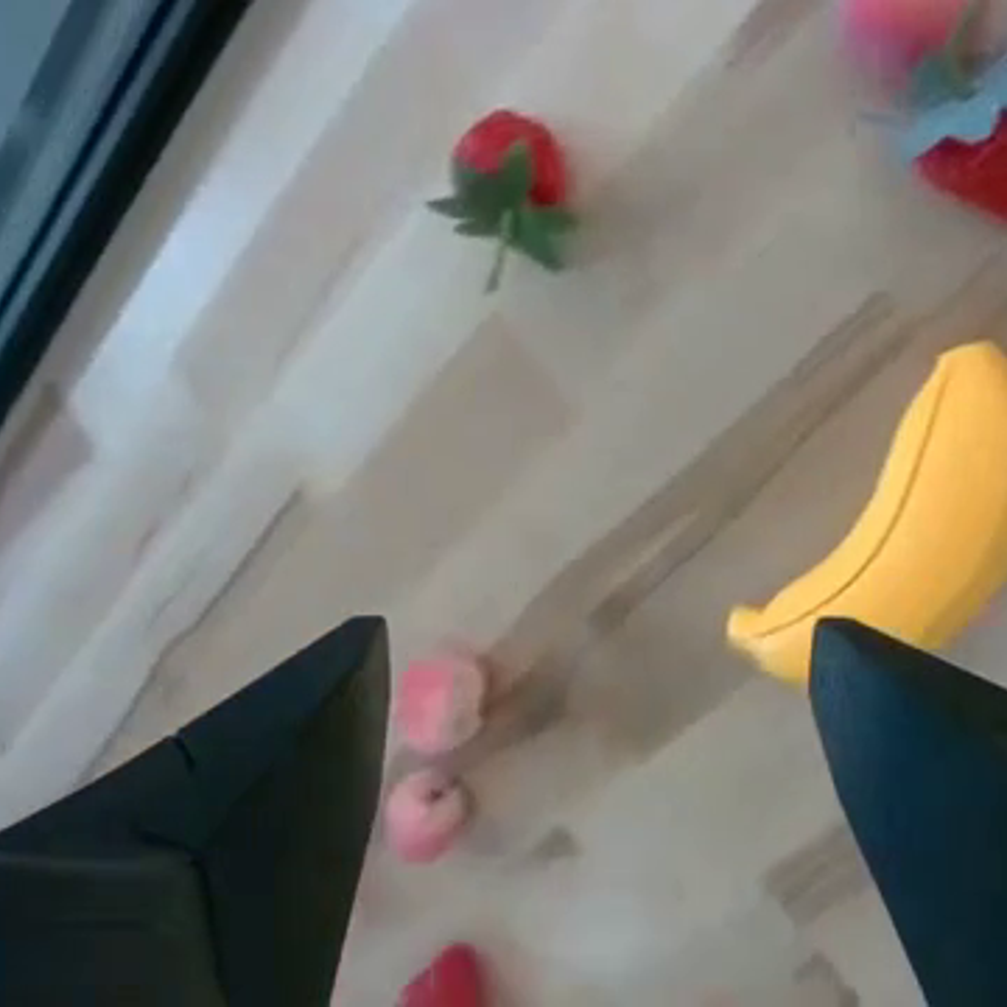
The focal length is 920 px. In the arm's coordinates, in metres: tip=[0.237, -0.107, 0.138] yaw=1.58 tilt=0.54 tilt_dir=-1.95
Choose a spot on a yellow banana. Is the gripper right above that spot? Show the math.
Yellow banana: at (921, 546)
Where the gripper would land: (856, 495)
Offset right in the picture ≈ 0.020 m
Offset up in the picture ≈ -0.006 m
Picture right, in the arm's axes = (cos(yaw), sin(yaw)) = (cos(1.58), sin(1.58)) = (-0.009, 1.000)
Picture up, in the arm's axes = (-sin(yaw), cos(yaw)) = (-1.000, -0.009)
Move = offset right × picture right + offset up × picture up = 0.020 × (-0.009, 1.000) + (-0.006) × (-1.000, -0.009) = (0.006, 0.020) m
Target = tip + move = (0.237, -0.107) + (0.006, 0.020) = (0.243, -0.087) m
Distance to move = √(0.006² + 0.020²) = 0.021 m
Lined up (within 0.02 m)? 0.021 ≥ 0.02, so no
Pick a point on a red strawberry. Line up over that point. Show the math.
Red strawberry: at (1000, 146)
Where the gripper would land: (856, 495)
Offset right in the picture ≈ 0.029 m
Offset up in the picture ≈ 0.079 m
Picture right, in the arm's axes = (cos(yaw), sin(yaw)) = (cos(1.58), sin(1.58)) = (-0.009, 1.000)
Picture up, in the arm's axes = (-sin(yaw), cos(yaw)) = (-1.000, -0.009)
Move = offset right × picture right + offset up × picture up = 0.029 × (-0.009, 1.000) + 0.079 × (-1.000, -0.009) = (-0.079, 0.028) m
Target = tip + move = (0.237, -0.107) + (-0.079, 0.028) = (0.158, -0.079) m
Distance to move = √((-0.079)² + 0.028²) = 0.084 m
Lined up to begin with (within 0.02 m)? 0.084 ≥ 0.02, so no
